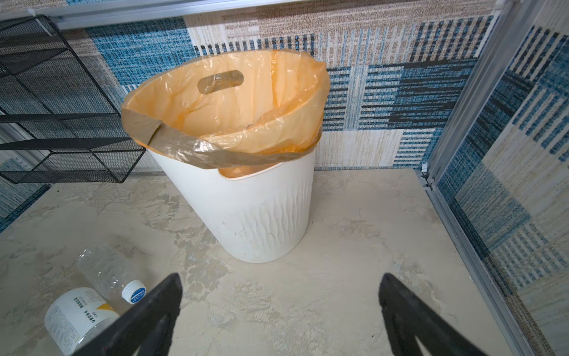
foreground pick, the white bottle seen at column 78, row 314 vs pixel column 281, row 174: pixel column 281, row 174
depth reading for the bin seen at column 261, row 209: 0.28 m
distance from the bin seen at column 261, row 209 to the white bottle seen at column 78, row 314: 0.33 m
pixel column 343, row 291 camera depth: 0.36 m
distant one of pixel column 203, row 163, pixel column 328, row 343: pixel column 328, row 343
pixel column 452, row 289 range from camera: 0.34 m
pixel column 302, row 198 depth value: 0.33 m
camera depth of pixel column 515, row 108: 0.34 m
